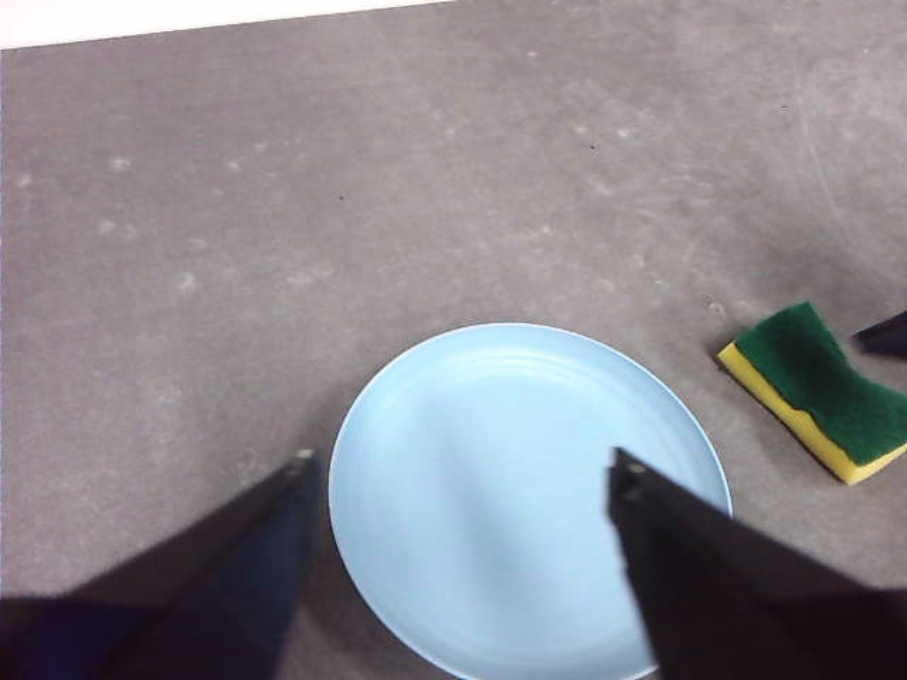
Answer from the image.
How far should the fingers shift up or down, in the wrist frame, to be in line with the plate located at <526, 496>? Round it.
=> down: 12 cm
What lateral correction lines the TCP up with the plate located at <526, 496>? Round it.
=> right: 3 cm
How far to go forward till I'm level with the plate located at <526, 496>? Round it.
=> 18 cm
